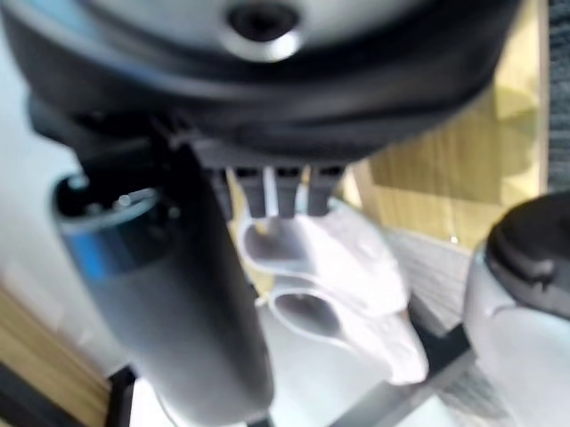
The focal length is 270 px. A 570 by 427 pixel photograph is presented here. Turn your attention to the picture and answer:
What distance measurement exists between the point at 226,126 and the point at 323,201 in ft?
0.261

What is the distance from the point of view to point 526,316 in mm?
112

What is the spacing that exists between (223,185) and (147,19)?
0.241 ft

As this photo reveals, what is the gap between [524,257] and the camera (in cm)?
11.1

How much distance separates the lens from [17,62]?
0.046 m

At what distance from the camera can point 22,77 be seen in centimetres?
4.8

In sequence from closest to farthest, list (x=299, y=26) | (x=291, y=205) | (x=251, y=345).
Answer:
1. (x=299, y=26)
2. (x=251, y=345)
3. (x=291, y=205)

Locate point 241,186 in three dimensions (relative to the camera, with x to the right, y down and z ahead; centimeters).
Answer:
(-2.0, -1.8, 12.9)

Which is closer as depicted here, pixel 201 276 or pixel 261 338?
pixel 201 276

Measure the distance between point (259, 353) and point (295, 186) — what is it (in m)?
0.074

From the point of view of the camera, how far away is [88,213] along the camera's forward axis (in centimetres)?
5.5

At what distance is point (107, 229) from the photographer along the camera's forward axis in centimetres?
5.3

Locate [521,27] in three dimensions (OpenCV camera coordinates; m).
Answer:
(0.180, -0.149, 0.199)

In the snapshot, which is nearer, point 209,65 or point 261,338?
point 209,65

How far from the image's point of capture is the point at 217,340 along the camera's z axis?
76 mm

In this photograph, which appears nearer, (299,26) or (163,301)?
(299,26)

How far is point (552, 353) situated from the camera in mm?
108

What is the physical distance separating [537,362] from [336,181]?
0.116m

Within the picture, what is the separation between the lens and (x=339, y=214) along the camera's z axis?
182 millimetres

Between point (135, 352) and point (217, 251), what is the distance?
0.034 meters

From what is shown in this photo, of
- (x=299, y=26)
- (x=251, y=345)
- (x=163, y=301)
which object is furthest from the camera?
(x=251, y=345)

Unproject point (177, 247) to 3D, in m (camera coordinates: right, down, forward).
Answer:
(-0.024, 0.006, 0.060)

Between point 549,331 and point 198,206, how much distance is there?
0.144 m
